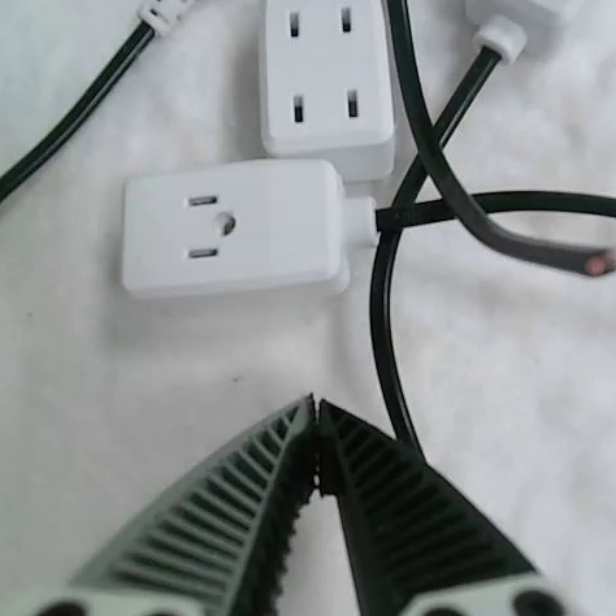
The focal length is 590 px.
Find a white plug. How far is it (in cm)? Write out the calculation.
Location: (325, 66)
Opposite edges: (260, 87), (390, 87)
Size in the image = 390 − 260 = 130 px
Real size ≈ 3.4 cm
Distance from the camera = focal length × real size ÷ size in the image = 590 × 3.4 ÷ 130 = 15.4 cm
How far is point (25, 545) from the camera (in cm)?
17.2
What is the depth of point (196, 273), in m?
0.150
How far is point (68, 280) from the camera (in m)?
0.183
